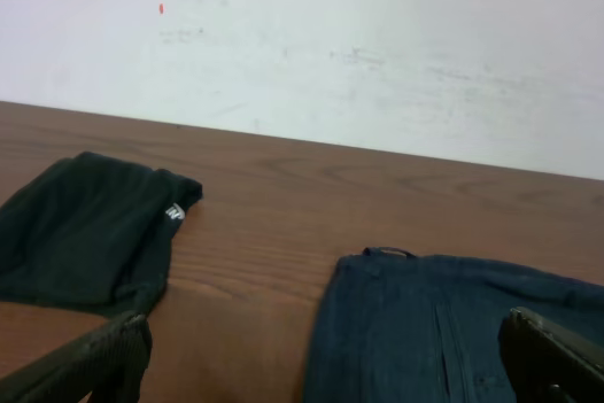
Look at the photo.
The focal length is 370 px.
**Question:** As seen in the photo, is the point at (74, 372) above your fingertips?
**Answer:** No

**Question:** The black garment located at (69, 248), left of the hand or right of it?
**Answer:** Left

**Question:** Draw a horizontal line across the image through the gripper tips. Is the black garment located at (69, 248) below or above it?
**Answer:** Above

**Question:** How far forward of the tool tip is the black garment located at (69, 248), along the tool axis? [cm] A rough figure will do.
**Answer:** 18 cm

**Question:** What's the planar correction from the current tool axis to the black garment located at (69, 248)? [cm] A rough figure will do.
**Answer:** Left 21 cm; down 10 cm

